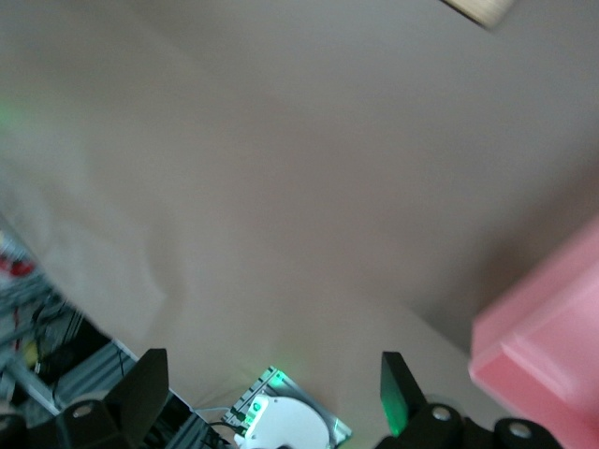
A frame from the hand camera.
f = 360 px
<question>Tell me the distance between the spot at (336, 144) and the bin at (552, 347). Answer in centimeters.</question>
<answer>40.1</answer>
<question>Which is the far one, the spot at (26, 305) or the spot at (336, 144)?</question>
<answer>spot at (26, 305)</answer>
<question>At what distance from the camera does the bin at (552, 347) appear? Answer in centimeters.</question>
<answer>48.4</answer>
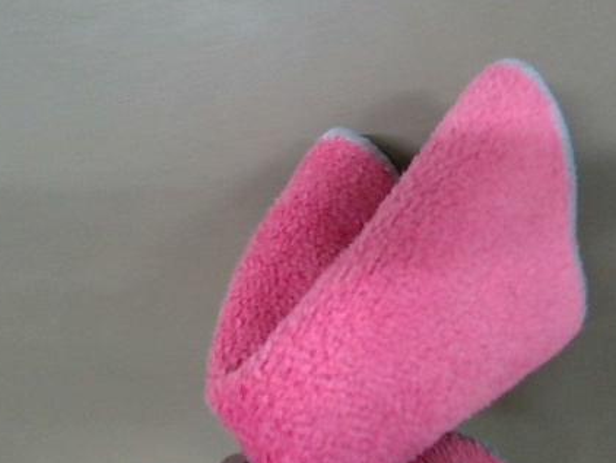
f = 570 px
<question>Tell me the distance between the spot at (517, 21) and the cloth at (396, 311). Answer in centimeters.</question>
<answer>12.0</answer>
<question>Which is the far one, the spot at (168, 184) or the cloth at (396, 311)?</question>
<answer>spot at (168, 184)</answer>
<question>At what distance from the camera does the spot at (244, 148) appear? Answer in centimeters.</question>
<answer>21.3</answer>
